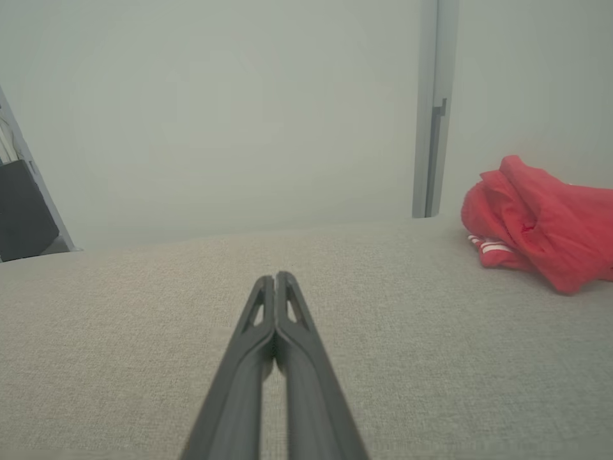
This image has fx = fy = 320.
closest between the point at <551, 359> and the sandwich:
Sandwich not found.
d(the point at <265, 115>, the point at <363, 275>):
50.5cm.
measured depth of the point at <433, 303>:
29.0cm.
red garment visible:
True.
